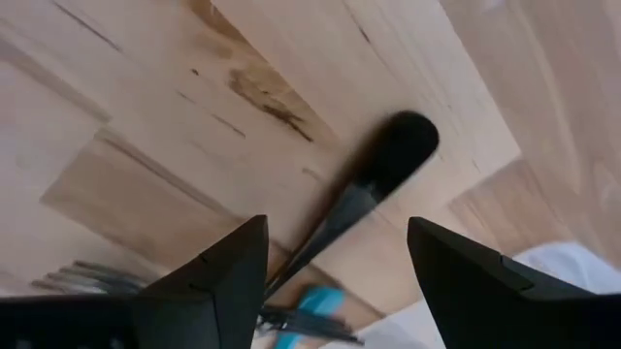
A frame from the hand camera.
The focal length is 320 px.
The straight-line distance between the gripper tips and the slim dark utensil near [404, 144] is 3.4 cm.
